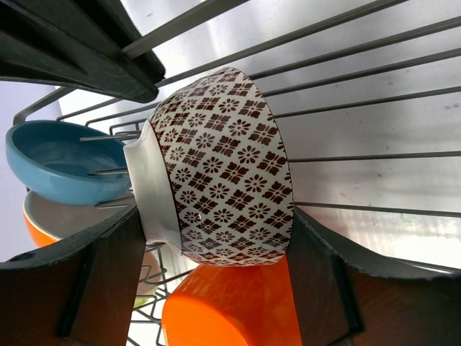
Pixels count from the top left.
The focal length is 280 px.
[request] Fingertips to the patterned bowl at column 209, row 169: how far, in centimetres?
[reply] 4.5 cm in a straight line.
